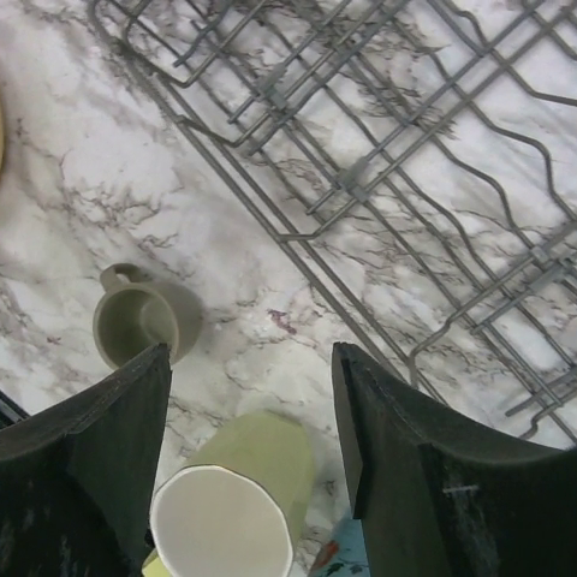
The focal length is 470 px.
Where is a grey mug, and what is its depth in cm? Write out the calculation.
Location: (141, 313)
Opposite edges: (94, 316), (201, 316)
Apparent span = 201 - 94 = 107 px
True span ≈ 7.6 cm
Depth = focal length · true span / apparent span = 470 · 7.6 / 107 = 33.4 cm
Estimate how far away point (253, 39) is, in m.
0.33
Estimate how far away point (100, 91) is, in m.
0.37
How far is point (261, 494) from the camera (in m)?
0.25
